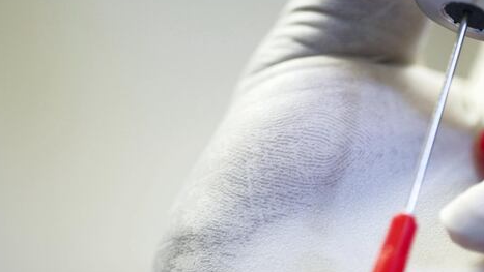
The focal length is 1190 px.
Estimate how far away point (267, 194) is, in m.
0.211
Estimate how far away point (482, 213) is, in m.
0.189
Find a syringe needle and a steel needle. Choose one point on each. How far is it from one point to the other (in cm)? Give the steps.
Syringe needle: at (405, 218), depth ~ 18.1 cm
Steel needle: at (437, 118), depth ~ 19.5 cm
Difference in the image plane ~ 1.6 cm
Depth difference = 19.5 - 18.1 = 1.4 cm
Distance = sqrt(difference in the image plane**2 + depth difference**2) = sqrt(1.6**2 + 1.4**2) = 2.1 cm
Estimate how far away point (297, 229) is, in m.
0.210
